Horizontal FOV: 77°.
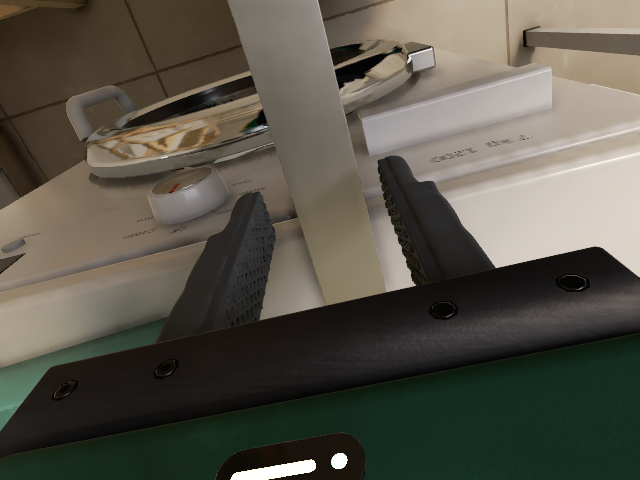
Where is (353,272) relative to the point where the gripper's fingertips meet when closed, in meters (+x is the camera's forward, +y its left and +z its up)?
(0.030, -0.016, -0.036)

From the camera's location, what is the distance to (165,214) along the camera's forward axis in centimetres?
25.7

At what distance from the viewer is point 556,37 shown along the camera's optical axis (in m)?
0.808

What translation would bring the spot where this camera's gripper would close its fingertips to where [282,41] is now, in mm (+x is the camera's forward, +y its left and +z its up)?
(-22, 17, 61)

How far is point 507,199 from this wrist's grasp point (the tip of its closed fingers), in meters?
0.092

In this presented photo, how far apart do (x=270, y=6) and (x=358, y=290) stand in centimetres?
14.0

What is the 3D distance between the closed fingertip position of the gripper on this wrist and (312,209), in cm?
1.5

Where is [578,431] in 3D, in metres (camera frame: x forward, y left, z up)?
(0.044, -0.028, -0.021)

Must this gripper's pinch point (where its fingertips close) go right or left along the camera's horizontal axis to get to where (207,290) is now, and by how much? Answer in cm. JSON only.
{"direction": "left", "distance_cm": 3.4}

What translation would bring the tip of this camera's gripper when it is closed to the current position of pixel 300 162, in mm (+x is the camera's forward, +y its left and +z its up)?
(2, 11, 17)

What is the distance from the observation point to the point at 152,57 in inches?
37.18

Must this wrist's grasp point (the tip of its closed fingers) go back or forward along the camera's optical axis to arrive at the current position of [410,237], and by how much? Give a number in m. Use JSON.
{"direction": "back", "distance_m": 0.072}

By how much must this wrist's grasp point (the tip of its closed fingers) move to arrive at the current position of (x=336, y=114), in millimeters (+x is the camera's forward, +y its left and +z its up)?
(-8, -5, 36)

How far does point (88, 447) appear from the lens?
62 mm

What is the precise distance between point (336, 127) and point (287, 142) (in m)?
0.023

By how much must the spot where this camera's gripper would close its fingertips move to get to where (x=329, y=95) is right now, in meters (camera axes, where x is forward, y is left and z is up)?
(-0.012, -0.002, 0.043)

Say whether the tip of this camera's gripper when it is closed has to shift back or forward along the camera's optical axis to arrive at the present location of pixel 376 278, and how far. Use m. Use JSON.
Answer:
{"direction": "forward", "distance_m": 0.032}

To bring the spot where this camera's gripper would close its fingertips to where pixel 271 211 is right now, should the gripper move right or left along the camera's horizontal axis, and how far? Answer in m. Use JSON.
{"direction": "left", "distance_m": 0.030}

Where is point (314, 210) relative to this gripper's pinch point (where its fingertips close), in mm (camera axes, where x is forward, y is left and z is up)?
(13, 5, -4)
